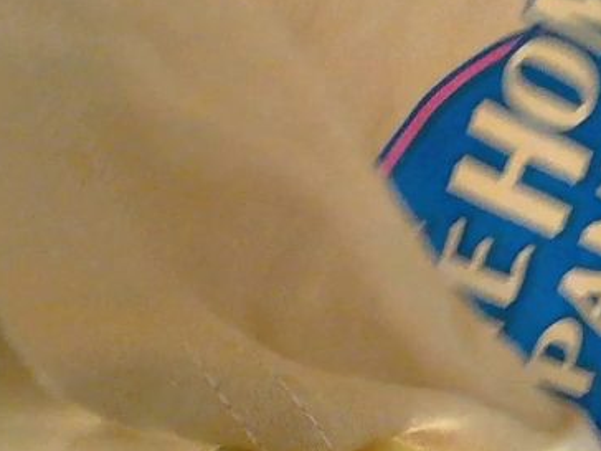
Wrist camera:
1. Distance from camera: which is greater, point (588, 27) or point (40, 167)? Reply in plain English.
Between point (588, 27) and point (40, 167), the object deeper in the scene is point (588, 27).
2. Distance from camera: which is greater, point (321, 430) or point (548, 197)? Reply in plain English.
Between point (321, 430) and point (548, 197), the object deeper in the scene is point (548, 197).
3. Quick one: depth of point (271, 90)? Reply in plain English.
Point (271, 90) is at a depth of 11.9 cm.
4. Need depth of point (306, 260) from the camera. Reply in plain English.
Measured from the camera, point (306, 260) is 12.0 cm away.
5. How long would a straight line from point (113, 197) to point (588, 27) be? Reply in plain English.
The distance from point (113, 197) to point (588, 27) is 11.3 cm.
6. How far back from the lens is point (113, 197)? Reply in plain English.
As far as I can tell, point (113, 197) is 10.8 cm from the camera.
